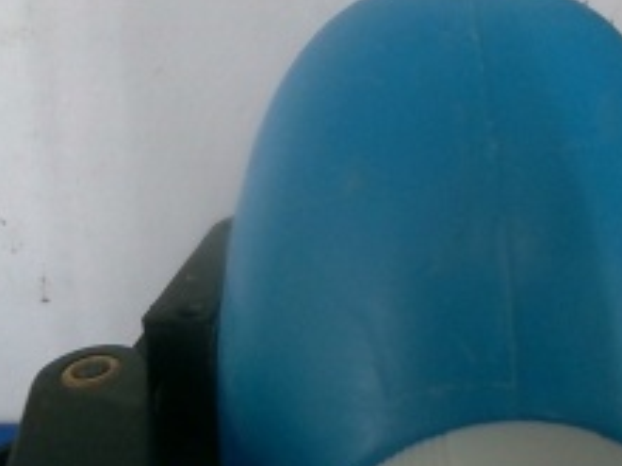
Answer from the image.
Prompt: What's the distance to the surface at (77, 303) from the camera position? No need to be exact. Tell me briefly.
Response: The camera sees the surface at (77, 303) at a depth of 24 cm.

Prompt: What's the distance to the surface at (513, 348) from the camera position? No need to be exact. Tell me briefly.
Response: The camera sees the surface at (513, 348) at a depth of 6 cm.

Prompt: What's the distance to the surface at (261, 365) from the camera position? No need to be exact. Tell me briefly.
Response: The camera sees the surface at (261, 365) at a depth of 7 cm.

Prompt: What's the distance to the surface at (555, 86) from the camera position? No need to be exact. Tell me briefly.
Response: The camera sees the surface at (555, 86) at a depth of 7 cm.

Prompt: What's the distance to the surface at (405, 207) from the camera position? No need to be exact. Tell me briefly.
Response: The camera sees the surface at (405, 207) at a depth of 7 cm.

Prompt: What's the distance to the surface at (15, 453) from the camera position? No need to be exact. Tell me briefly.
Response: The camera sees the surface at (15, 453) at a depth of 6 cm.

